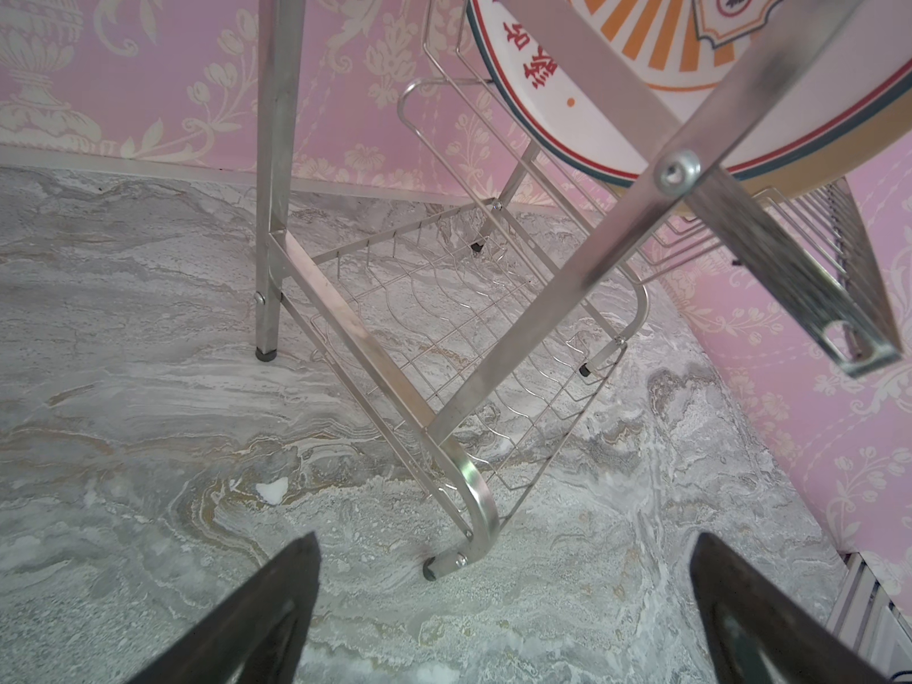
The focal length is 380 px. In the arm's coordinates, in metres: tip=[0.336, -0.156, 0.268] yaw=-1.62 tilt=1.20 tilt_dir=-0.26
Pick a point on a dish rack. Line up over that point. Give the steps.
Dish rack: at (279, 149)
Spot straight below the gripper: (329, 625)
Offset right in the picture: about -0.107 m
Offset up in the picture: about 0.175 m
Picture right, in the arm's axes = (cos(yaw), sin(yaw)) = (cos(-1.62), sin(-1.62)) = (-0.049, -0.999)
Picture up, in the arm's axes = (-sin(yaw), cos(yaw)) = (0.999, -0.049)
Move = offset right * picture right + offset up * picture up = -0.107 * (-0.049, -0.999) + 0.175 * (0.999, -0.049) = (0.180, 0.098) m
New position = tip + move = (0.336, -0.156) + (0.180, 0.098) = (0.516, -0.058) m
Length of the move = sqrt(0.180^2 + 0.098^2) = 0.205 m
Lined up to begin with (within 0.02 m)? 0.205 >= 0.02, so no
